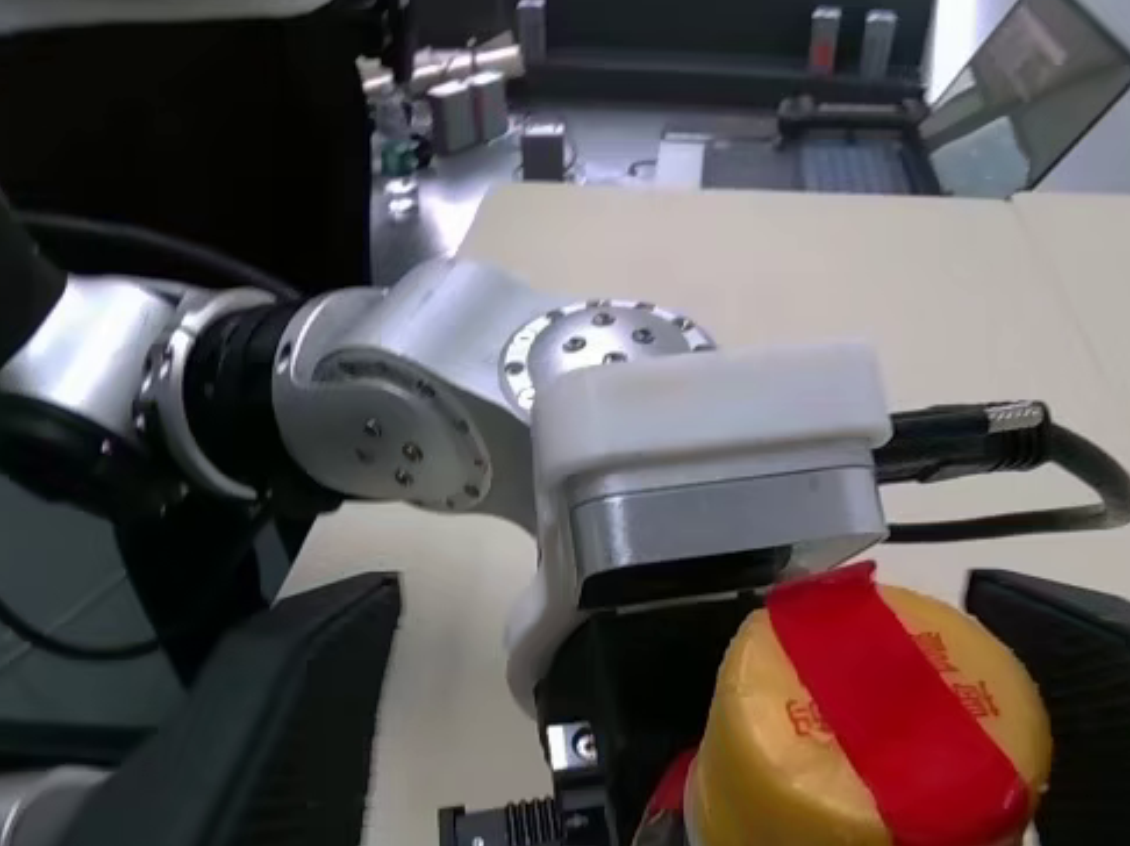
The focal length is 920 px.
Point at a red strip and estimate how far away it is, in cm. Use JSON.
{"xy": [947, 789], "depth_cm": 6.9}
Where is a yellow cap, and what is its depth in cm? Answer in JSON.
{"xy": [787, 826], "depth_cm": 7.4}
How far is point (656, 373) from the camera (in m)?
0.114
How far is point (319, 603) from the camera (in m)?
0.088
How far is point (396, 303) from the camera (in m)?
0.235
